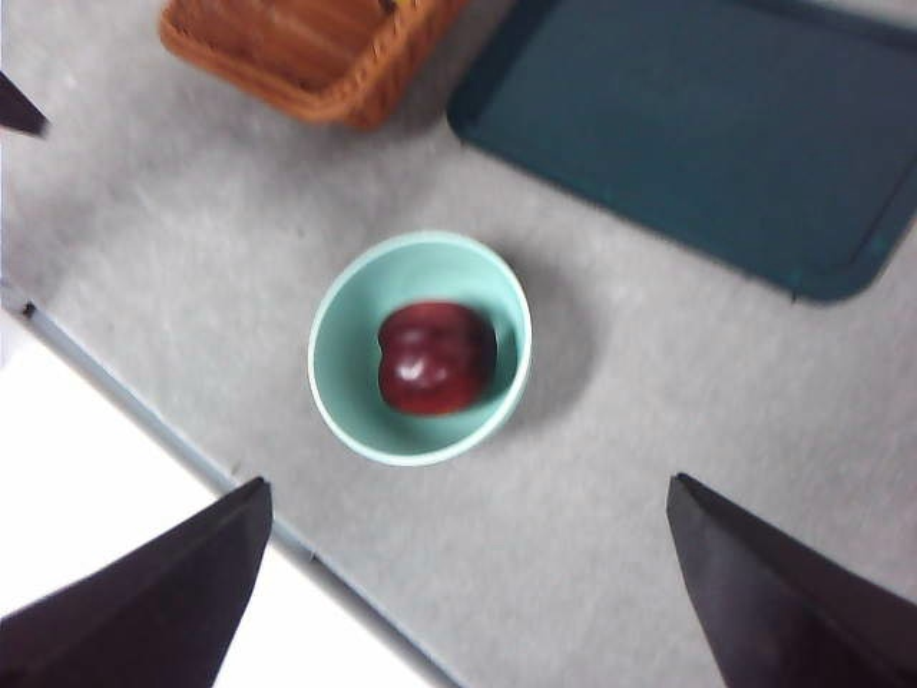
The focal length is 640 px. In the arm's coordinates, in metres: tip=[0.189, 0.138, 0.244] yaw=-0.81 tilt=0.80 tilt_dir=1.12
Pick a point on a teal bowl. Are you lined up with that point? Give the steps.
Teal bowl: pixel (421, 265)
Where the gripper would land, going straight down: (619, 555)
Gap right in the picture ≈ -0.089 m
Gap up in the picture ≈ 0.148 m
Picture right, in the arm's axes = (cos(yaw), sin(yaw)) = (cos(-0.81), sin(-0.81)) = (0.689, -0.724)
Picture up, in the arm's axes = (-sin(yaw), cos(yaw)) = (0.724, 0.689)
Move = gap right × picture right + gap up × picture up = -0.089 × (0.689, -0.724) + 0.148 × (0.724, 0.689) = (0.046, 0.166) m
New position = tip + move = (0.189, 0.138) + (0.046, 0.166) = (0.235, 0.304) m
Distance to move = √(0.046² + 0.166²) = 0.172 m
Lined up (within 0.02 m)? 0.172 ≥ 0.02, so no
